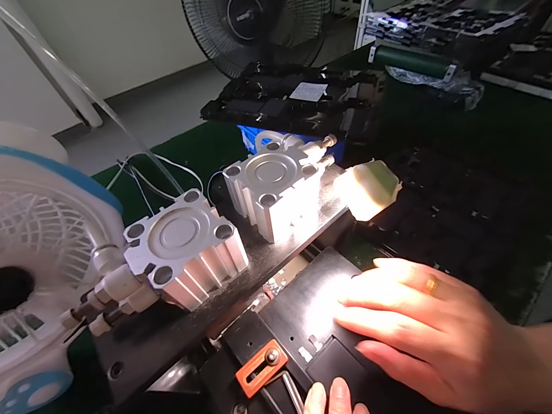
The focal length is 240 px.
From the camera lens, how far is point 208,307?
0.14 meters

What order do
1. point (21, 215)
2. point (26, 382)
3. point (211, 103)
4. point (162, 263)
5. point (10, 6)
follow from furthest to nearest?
point (10, 6) → point (211, 103) → point (21, 215) → point (26, 382) → point (162, 263)

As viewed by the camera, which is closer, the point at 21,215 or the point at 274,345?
the point at 274,345

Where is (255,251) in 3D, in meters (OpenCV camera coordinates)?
(-0.013, 0.029, 0.158)

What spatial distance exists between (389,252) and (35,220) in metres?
0.49

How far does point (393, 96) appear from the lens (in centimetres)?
59.3

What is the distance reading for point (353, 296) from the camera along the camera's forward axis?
185 mm

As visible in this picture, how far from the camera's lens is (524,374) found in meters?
0.15

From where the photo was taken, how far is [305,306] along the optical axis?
0.23 meters

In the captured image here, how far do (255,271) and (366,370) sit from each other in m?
0.13

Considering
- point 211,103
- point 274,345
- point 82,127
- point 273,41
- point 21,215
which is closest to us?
point 274,345

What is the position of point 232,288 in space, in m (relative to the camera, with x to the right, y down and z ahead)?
(-0.026, 0.049, 0.143)

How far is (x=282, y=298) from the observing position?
0.23 m

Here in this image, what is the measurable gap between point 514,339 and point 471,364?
5.8cm

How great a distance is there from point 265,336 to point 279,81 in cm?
43.3

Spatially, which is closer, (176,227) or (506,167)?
(176,227)

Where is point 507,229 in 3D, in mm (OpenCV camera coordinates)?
(348, 34, 360)

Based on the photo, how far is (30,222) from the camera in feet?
1.02

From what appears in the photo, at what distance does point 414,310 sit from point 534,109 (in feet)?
2.52

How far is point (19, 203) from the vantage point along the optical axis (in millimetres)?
293

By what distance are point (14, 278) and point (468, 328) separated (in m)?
0.35

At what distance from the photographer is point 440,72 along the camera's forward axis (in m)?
0.58

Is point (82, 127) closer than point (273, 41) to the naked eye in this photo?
No
